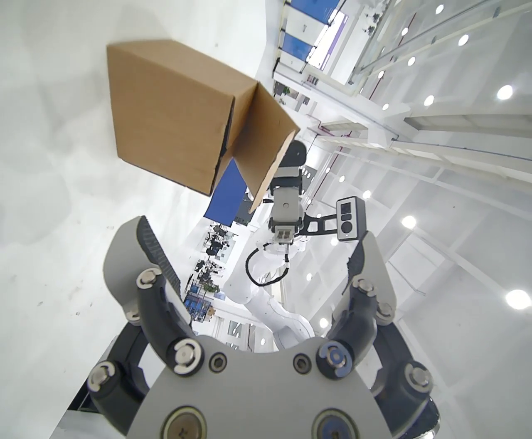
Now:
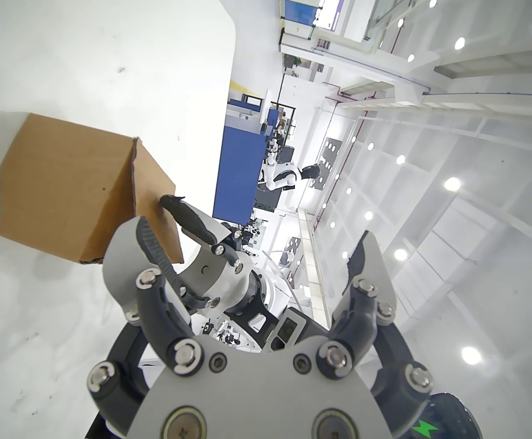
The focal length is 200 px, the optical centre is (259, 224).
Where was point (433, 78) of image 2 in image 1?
[402, 127]
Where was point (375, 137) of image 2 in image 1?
[346, 171]
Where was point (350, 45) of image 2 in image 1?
[335, 86]
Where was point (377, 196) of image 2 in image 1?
hidden
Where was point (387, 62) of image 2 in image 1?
[365, 106]
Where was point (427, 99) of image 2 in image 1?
[394, 144]
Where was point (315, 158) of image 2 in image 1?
hidden
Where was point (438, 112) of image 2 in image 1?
[402, 157]
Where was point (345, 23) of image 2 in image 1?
[333, 65]
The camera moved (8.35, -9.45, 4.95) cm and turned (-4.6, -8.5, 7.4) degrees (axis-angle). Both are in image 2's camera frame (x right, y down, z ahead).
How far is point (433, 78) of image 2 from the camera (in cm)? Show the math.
Same point in image 1: (402, 127)
Lens distortion: too large to triangulate
Estimated depth ≈ 597.8 cm
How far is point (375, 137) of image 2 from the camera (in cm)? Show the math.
Same point in image 1: (346, 171)
Lens distortion: small
Without the rotation = (346, 171) rotated by (4.6, 8.5, -7.4) degrees = (377, 134)
Shift in y = 134 - 137 = -3 px, too small to triangulate
Estimated depth ≈ 854.1 cm
